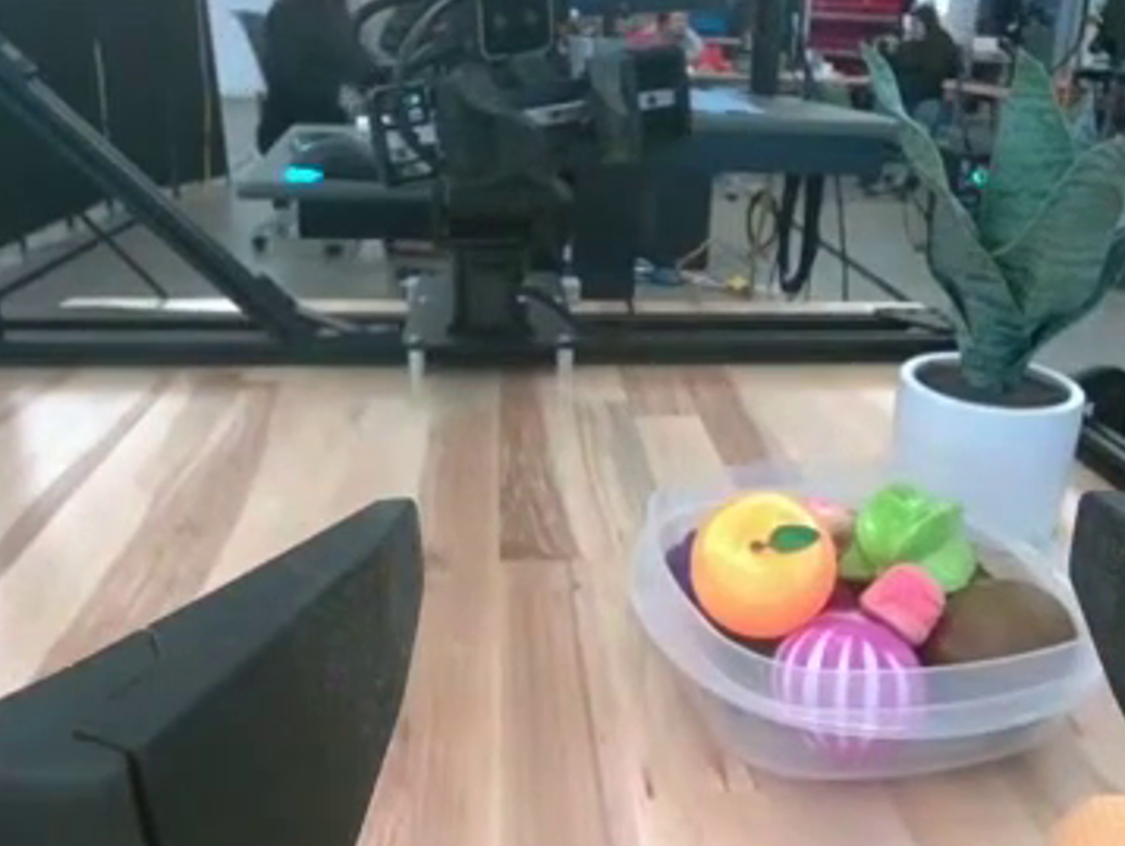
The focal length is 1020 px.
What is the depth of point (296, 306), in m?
0.725
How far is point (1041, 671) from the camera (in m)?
0.335
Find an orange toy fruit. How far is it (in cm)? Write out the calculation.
Pixel: (765, 555)
Endpoints: (692, 566), (834, 566)
Size in pixels = 834 − 692 = 142 px
Physical size ≈ 5.0 cm
Depth = focal length × physical size ÷ size in pixels = 1020 × 5.0 ÷ 142 = 35.9 cm
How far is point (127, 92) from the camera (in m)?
3.780
